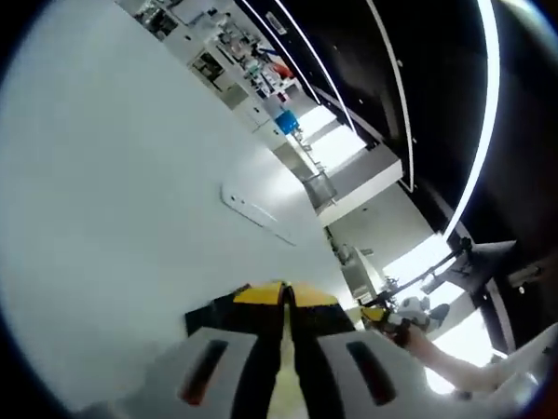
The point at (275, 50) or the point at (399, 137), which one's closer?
the point at (399, 137)
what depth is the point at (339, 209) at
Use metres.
about 4.55 metres
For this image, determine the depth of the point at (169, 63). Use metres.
about 0.45 metres
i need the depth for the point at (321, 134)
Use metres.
about 6.09 metres
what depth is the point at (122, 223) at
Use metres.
about 0.16 metres
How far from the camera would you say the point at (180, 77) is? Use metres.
about 0.48 metres
